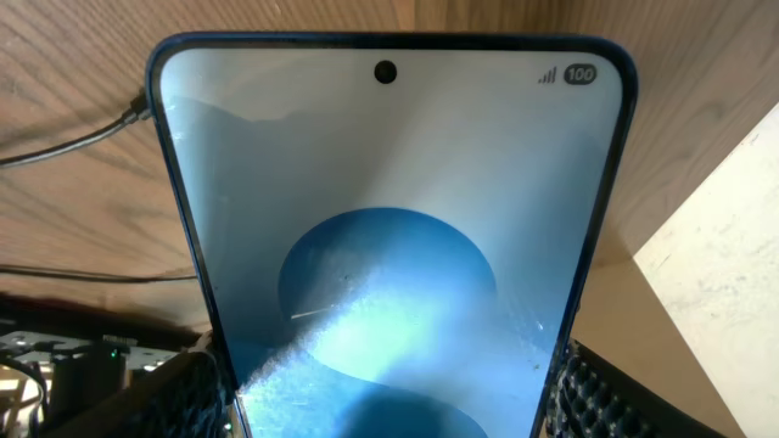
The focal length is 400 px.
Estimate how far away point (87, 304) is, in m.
0.392
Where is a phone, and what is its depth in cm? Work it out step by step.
Pixel: (393, 162)
Edges: (186, 235), (597, 235)
Span in pixels = 597 - 186 = 411 px
Physical span ≈ 8.0 cm
Depth = focal length × physical span / span in pixels = 400 × 8.0 / 411 = 7.8 cm
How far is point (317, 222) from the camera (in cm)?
7.6
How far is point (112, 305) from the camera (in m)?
0.410
